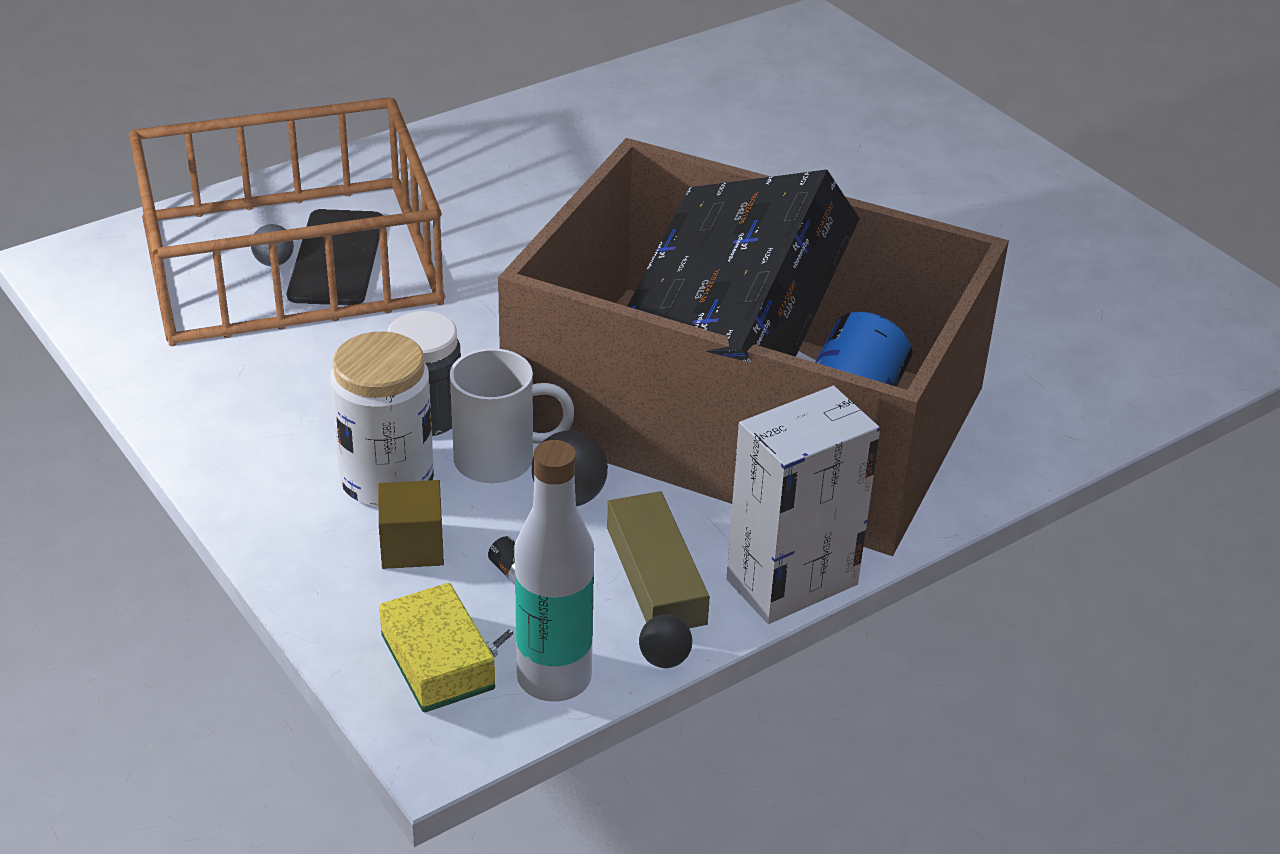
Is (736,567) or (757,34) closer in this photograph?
(736,567)

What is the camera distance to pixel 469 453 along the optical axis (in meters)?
1.690

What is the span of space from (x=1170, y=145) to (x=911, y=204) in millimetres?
1660

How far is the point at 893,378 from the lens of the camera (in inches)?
67.73

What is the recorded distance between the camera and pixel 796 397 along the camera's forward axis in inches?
62.62

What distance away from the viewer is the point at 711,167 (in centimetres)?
180.3

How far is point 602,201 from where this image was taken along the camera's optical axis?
1.798 metres

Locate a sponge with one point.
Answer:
[437,647]

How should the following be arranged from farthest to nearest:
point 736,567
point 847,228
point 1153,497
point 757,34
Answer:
point 1153,497 → point 757,34 → point 847,228 → point 736,567

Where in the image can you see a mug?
(501, 421)

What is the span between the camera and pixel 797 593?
5.174 feet

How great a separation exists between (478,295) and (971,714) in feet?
3.080

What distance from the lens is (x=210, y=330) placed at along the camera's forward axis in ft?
6.059

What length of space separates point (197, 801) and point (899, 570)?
1.068 meters

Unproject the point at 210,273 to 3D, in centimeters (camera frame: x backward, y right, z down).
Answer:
(-193.9, -43.4, -15.5)

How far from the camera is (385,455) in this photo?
163.3 centimetres

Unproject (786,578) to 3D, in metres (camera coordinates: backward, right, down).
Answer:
(-1.556, 0.119, 0.123)

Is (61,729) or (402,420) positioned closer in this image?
(402,420)

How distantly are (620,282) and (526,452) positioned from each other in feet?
0.900
